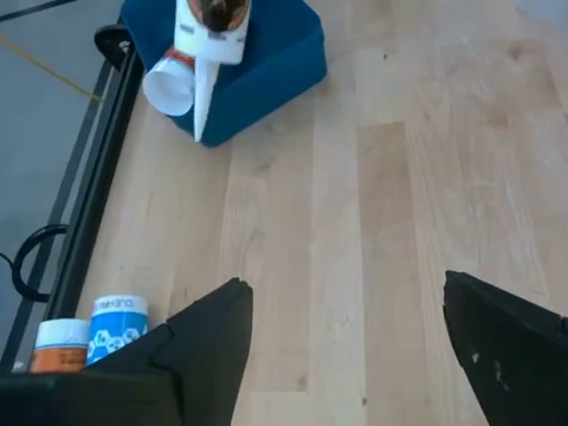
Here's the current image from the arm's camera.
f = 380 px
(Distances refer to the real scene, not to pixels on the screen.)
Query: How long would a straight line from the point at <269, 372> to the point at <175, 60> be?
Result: 293 mm
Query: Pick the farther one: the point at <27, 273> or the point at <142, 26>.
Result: the point at <27, 273>
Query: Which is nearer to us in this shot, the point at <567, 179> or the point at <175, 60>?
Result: the point at <567, 179>
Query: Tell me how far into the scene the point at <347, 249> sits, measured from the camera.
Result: 340 mm
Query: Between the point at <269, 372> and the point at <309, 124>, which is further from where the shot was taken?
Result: the point at <309, 124>
